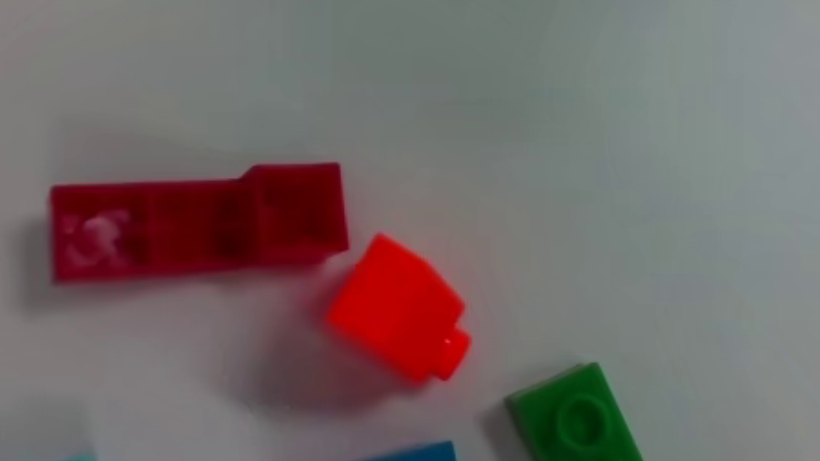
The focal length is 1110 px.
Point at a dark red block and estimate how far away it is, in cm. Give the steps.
Pixel: (197, 225)
Edge pixels: (50, 232), (345, 213)
Size in pixels = √((345 - 50)² + (232 - 213)²) = 296 px
Real size ≈ 4.8 cm
Distance = focal length × real size / size in pixels = 1110 × 4.8 / 296 = 18.0 cm
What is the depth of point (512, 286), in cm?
19.9
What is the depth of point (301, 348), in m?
0.193
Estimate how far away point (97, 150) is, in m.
0.197
